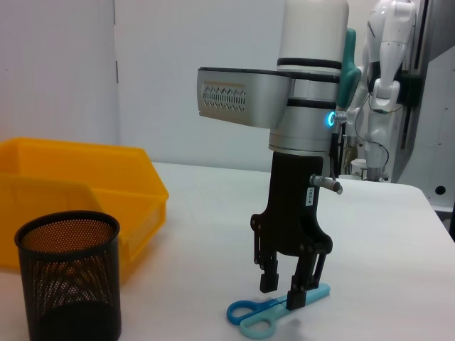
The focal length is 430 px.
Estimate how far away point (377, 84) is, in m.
1.844
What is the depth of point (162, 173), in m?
0.844
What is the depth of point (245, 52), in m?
0.816
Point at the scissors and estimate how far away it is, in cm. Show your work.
Pixel: (267, 312)
Edges: (230, 322), (283, 316)
Apparent span = √((283 - 230)² + (322 - 316)²) = 53 px
Real span ≈ 5.4 cm
Depth = focal length × real span / apparent span = 430 × 5.4 / 53 = 43.8 cm
